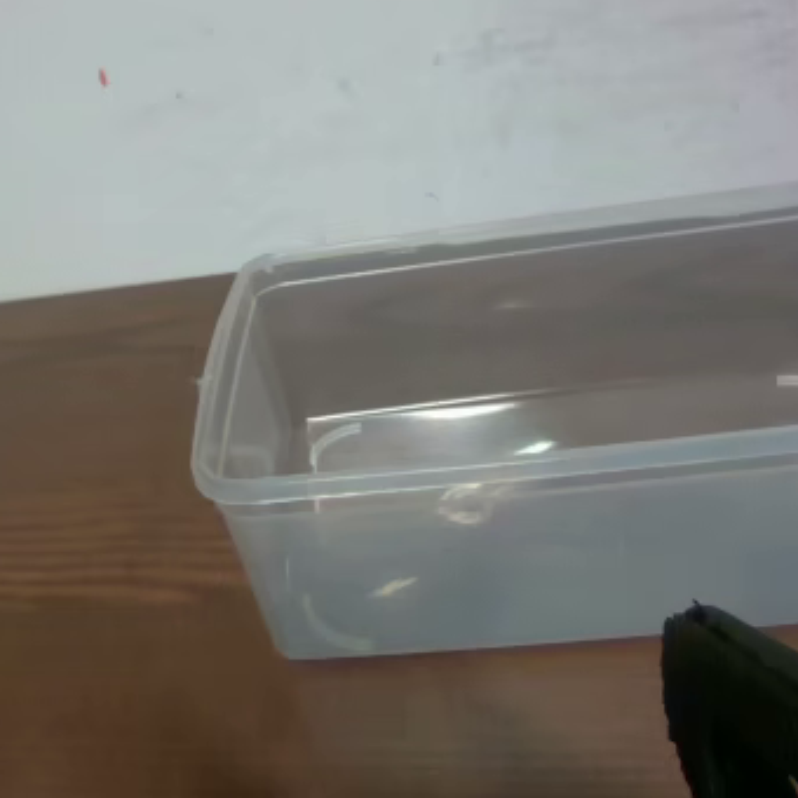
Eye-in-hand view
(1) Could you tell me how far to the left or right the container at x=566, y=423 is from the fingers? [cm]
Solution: right: 14.0
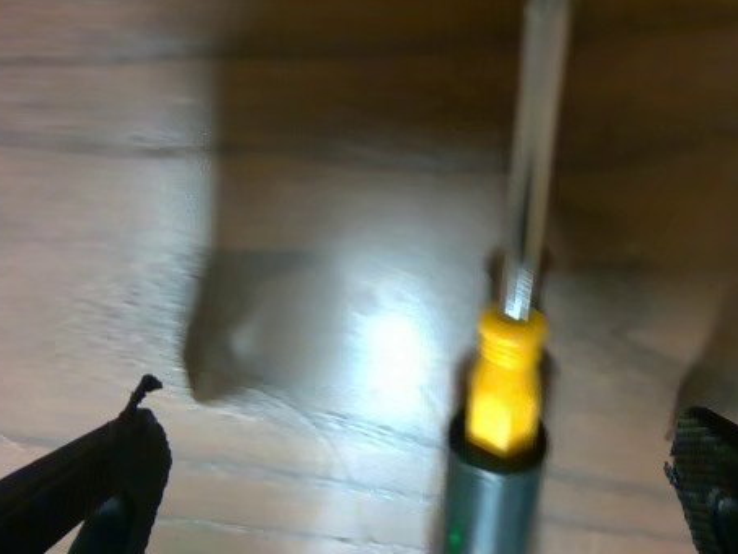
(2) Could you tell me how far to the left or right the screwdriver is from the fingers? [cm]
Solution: right: 1.3
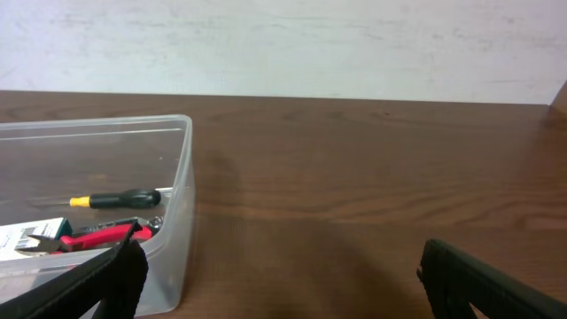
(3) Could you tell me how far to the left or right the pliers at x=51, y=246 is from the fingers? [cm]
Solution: left: 19.9
